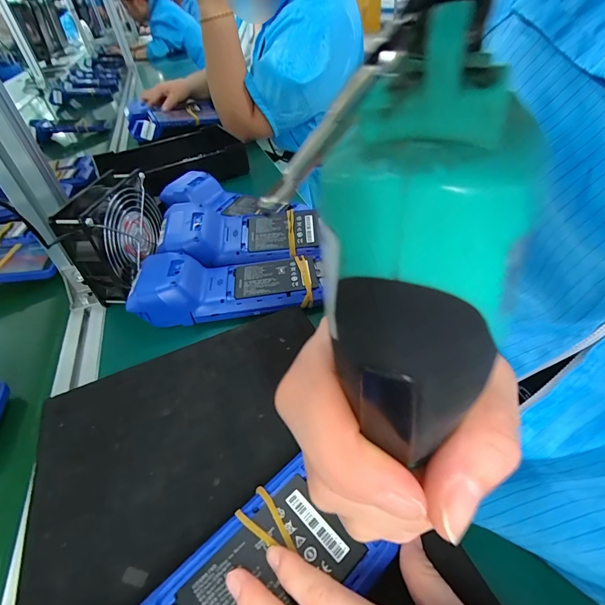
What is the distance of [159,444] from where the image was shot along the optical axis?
10.79 inches

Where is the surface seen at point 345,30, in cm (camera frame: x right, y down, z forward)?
(8.8, -55.5, 73.1)

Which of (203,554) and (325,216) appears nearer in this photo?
(203,554)

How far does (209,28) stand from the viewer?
65.9 centimetres

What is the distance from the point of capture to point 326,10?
701mm

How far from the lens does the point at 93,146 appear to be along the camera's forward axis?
37.27 inches

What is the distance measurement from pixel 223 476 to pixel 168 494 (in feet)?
0.126

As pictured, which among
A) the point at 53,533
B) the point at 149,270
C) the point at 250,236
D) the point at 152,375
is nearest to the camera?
the point at 53,533

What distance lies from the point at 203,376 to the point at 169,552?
13.3cm

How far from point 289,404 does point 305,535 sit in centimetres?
15.6

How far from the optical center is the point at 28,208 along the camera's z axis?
1.249ft

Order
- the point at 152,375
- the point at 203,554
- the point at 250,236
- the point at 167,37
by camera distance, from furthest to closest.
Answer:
1. the point at 167,37
2. the point at 250,236
3. the point at 152,375
4. the point at 203,554

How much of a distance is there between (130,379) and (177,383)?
0.048m

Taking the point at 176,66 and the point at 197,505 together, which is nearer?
the point at 197,505

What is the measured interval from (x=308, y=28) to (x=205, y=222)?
52.4 cm

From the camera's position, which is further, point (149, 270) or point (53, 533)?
point (149, 270)

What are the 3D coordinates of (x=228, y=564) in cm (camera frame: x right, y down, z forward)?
(-4.1, 14.5, 19.8)

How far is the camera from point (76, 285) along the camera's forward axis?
1.407ft

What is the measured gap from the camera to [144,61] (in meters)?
1.632

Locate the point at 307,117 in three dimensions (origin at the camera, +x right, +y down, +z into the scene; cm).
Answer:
(1.0, -40.6, 78.6)

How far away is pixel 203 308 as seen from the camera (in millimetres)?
374

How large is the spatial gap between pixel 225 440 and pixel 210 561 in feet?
0.273

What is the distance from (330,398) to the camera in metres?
0.089
